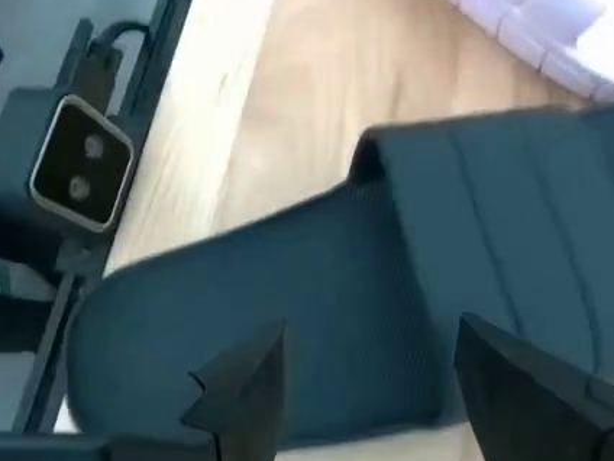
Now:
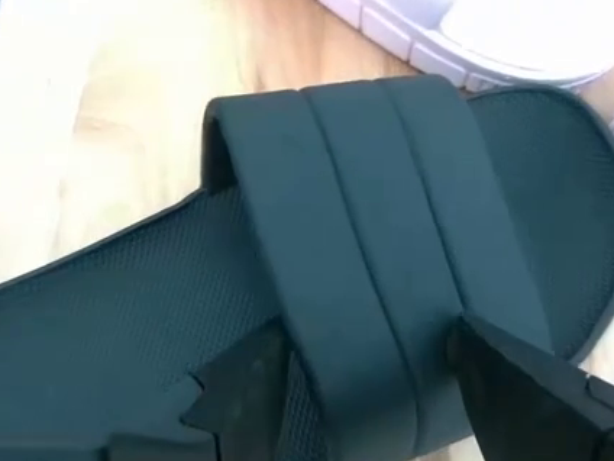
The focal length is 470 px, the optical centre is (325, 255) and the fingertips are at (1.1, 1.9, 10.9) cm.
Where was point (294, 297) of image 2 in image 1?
[431, 284]
